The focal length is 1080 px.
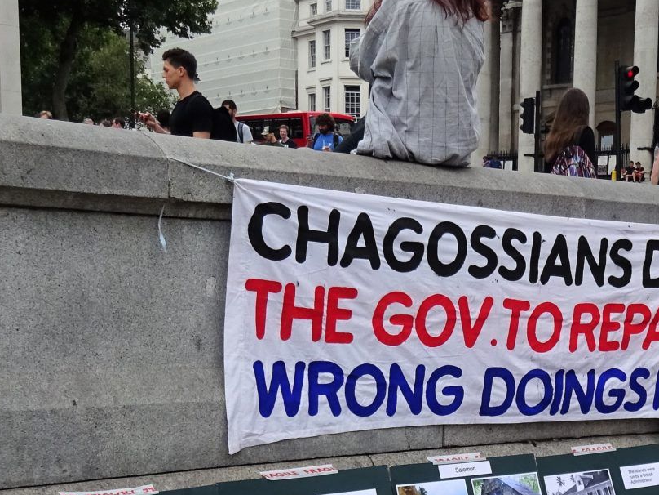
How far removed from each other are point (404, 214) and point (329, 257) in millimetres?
367

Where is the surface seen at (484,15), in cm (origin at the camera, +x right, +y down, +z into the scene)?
(69, -102, 487)

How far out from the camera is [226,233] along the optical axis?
4.08m

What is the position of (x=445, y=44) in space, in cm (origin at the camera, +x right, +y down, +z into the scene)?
(50, -86, 469)

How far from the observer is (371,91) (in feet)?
15.4

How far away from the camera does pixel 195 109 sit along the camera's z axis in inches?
274

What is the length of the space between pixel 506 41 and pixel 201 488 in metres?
64.8

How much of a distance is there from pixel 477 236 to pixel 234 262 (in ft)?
3.46

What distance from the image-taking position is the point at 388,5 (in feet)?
15.4

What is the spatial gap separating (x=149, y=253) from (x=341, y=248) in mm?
706

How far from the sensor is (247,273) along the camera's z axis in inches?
160

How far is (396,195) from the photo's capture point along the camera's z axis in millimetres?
4361

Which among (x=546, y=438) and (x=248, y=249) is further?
(x=546, y=438)

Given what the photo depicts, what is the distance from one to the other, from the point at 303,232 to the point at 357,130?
117cm

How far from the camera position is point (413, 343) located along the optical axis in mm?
4397

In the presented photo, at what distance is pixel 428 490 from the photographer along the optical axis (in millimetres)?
4171

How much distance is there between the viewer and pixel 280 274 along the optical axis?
13.5ft

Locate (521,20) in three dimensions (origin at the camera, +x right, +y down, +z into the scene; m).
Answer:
(11.08, -13.03, 62.72)

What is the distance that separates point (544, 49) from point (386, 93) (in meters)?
61.8
